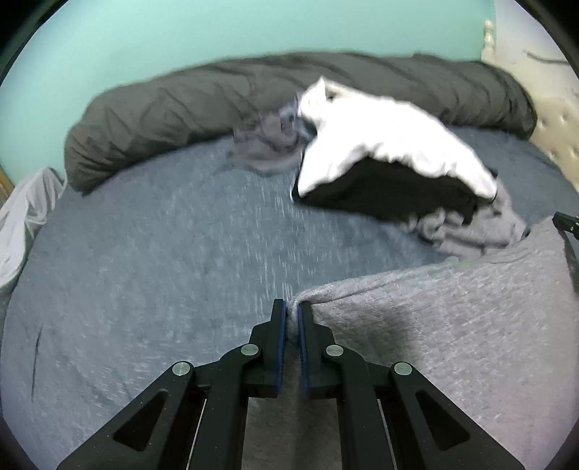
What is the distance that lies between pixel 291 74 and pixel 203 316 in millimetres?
544

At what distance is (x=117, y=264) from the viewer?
0.266m

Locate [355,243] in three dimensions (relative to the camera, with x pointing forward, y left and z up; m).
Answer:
(0.261, -0.078, 0.005)

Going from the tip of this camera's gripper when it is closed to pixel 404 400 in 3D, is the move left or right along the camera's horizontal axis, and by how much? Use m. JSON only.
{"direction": "right", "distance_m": 0.034}

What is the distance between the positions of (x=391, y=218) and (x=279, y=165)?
20.6cm

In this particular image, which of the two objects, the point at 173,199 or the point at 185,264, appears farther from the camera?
the point at 173,199

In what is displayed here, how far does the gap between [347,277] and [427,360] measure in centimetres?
13.9

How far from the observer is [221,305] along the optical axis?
221mm

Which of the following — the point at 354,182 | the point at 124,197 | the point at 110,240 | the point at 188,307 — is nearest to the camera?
the point at 188,307

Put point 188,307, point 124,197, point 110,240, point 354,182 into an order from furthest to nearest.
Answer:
1. point 124,197
2. point 110,240
3. point 354,182
4. point 188,307

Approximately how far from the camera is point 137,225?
1.021 feet

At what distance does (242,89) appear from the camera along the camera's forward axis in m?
0.405

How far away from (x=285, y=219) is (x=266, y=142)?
196mm

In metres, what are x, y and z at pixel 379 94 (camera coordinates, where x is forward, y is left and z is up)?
(0.431, -0.224, 0.380)

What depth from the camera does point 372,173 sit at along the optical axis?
237 mm

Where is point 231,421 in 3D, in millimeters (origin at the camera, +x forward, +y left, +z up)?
(42, 15, -44)

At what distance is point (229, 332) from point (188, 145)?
445 millimetres

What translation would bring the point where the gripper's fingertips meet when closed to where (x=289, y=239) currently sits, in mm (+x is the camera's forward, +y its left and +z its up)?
(138, 1, 43)

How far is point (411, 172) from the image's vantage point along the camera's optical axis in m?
0.223

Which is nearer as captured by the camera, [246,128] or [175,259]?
[175,259]

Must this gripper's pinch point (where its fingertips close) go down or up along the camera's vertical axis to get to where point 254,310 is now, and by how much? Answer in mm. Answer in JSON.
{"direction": "down", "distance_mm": 29}

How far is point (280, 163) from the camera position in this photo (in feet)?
1.202

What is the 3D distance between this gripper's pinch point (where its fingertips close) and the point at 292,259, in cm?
12.3

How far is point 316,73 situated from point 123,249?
0.565 m

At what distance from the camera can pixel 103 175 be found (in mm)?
419

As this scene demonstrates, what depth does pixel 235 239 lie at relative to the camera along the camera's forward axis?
27.5 cm

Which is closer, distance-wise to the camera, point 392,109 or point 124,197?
point 392,109
